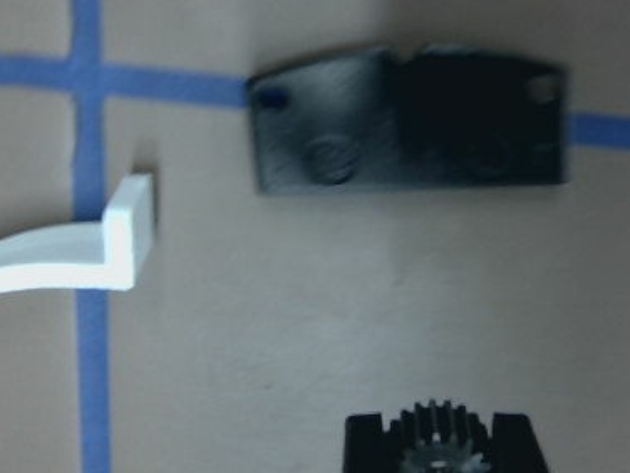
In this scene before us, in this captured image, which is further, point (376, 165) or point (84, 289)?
point (84, 289)

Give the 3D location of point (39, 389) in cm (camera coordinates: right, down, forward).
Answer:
(-9.0, 5.0, 26.6)

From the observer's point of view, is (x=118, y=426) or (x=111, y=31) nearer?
(x=111, y=31)

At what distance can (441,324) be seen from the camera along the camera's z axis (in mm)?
246

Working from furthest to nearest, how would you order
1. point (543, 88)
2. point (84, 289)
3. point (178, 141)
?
point (84, 289), point (178, 141), point (543, 88)

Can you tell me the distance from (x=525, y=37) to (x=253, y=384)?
0.455 feet

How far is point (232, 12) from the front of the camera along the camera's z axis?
0.700 feet

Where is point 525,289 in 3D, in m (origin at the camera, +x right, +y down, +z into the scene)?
(0.066, 0.017, 0.240)

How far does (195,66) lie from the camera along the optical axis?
22.0 centimetres

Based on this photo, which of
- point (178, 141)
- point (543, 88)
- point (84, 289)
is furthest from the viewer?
point (84, 289)

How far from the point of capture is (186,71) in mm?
221

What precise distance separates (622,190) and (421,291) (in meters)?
0.068

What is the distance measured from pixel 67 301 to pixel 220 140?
7.3 cm

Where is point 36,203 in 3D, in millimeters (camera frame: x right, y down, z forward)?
(-83, -10, 240)

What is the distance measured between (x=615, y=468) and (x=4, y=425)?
206mm

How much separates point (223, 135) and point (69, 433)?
11.8 cm

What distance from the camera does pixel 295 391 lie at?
0.259m

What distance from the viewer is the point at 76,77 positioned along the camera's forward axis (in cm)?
22.4

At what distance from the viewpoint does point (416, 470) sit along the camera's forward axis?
0.152m

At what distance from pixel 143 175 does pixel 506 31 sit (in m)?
0.111

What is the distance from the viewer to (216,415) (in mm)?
265

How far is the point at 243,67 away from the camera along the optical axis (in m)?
0.219

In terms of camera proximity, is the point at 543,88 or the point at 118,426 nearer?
the point at 543,88
